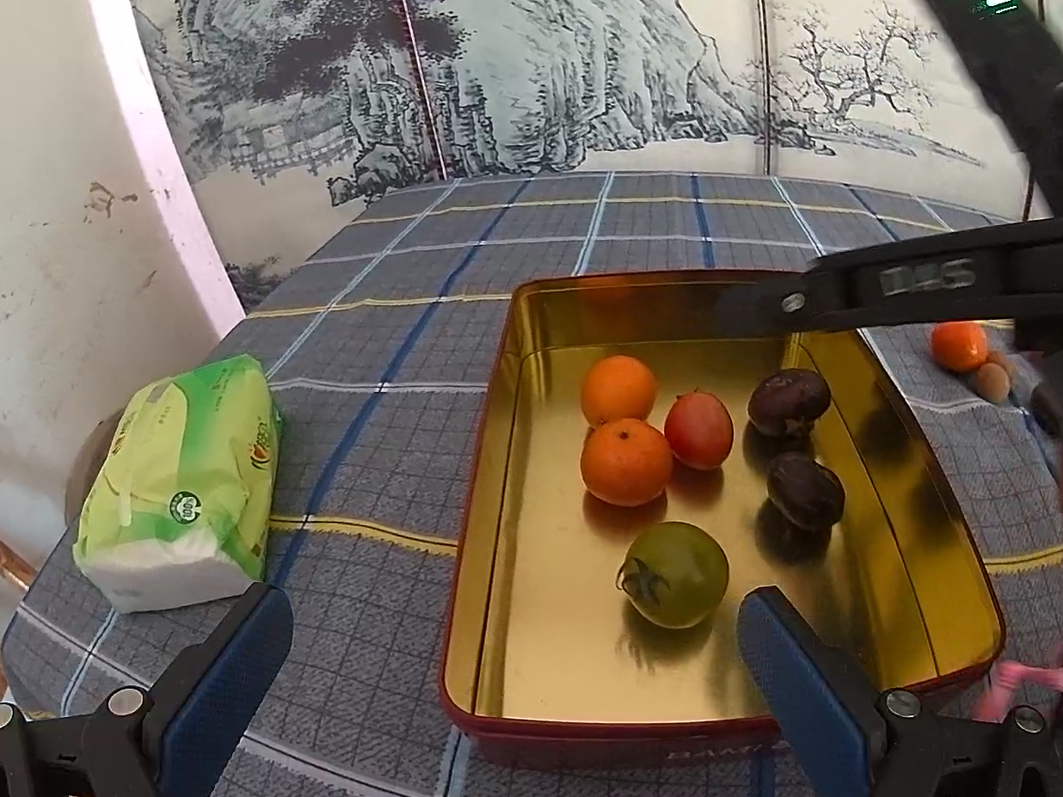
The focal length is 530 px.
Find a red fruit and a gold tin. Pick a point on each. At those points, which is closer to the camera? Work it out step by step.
Red fruit: pixel (700, 430), depth ≈ 22.1 cm
Gold tin: pixel (932, 505), depth ≈ 15.4 cm
Comparison: 15.4 < 22.1
Closer to the camera: gold tin
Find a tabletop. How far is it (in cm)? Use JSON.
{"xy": [373, 445], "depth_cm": 28.3}
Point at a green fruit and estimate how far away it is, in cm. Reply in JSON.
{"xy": [678, 577], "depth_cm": 16.4}
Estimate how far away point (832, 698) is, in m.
0.065
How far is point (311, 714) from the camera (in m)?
0.170
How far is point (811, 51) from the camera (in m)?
0.504
